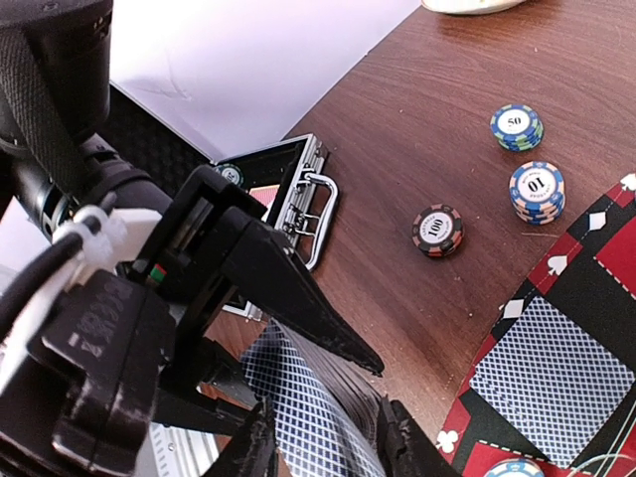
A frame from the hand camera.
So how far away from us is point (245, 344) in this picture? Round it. about 32 centimeters
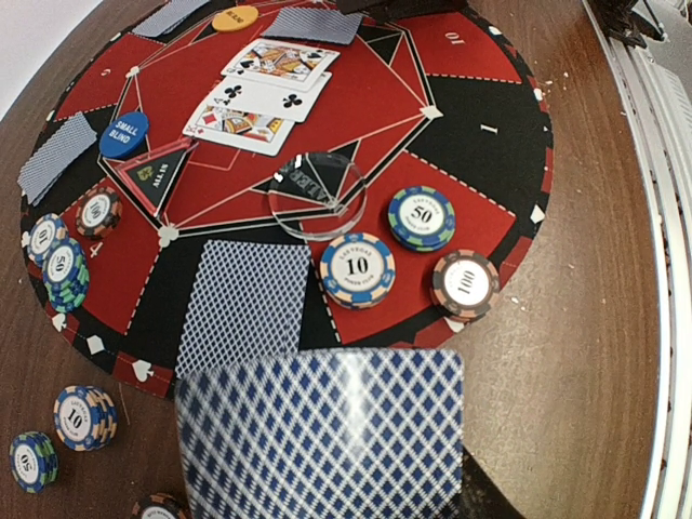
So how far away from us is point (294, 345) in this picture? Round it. about 19 centimeters
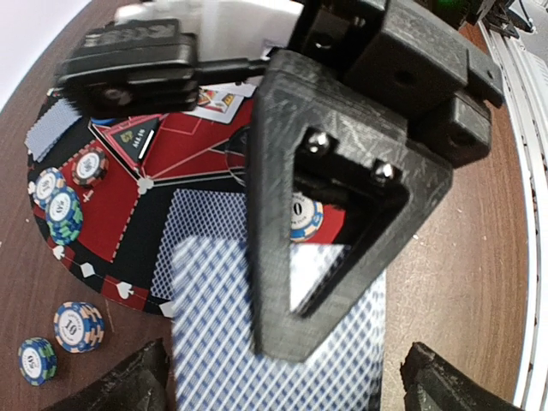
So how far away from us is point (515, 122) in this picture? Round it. about 25 centimeters
